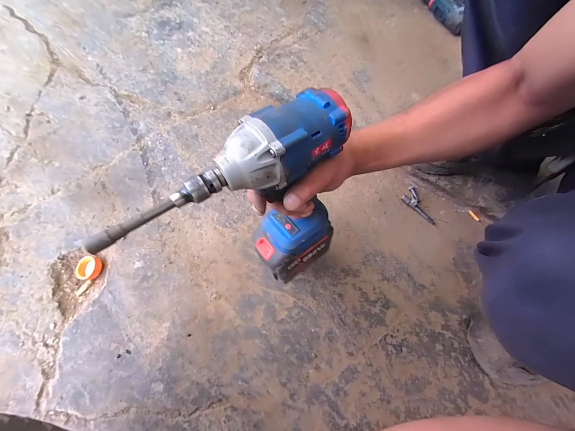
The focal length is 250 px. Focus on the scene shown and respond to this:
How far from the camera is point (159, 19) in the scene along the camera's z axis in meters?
0.71

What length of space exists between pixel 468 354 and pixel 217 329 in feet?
1.46

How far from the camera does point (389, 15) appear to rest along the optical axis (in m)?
0.68

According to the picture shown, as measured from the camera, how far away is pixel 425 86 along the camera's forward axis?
0.61 metres

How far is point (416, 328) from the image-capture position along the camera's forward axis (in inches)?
17.71

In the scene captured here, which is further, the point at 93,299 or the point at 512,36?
the point at 93,299

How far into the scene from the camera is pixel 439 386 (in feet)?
1.37

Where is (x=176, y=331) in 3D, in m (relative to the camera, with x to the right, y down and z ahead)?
(-0.191, 0.201, 0.428)

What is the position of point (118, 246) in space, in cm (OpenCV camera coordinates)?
(-32.7, 6.1, 48.1)

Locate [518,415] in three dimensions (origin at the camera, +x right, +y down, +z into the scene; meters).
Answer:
(0.381, 0.331, 0.410)

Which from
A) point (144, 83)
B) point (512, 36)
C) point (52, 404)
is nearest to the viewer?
point (512, 36)

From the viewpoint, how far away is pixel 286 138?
0.643 ft

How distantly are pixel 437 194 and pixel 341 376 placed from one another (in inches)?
16.54

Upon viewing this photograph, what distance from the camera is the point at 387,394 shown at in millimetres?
409

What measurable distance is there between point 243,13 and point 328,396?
0.96 meters

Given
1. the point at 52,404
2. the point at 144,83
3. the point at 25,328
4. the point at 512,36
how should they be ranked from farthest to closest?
the point at 144,83, the point at 25,328, the point at 52,404, the point at 512,36

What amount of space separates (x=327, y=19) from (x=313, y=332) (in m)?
0.78

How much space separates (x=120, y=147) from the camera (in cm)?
56.7

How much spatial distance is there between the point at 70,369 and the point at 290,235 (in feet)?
1.41

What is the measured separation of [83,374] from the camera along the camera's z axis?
0.40 metres

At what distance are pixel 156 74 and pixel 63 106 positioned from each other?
0.23 metres

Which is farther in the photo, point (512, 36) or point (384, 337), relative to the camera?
point (384, 337)

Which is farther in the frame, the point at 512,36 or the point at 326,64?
the point at 326,64
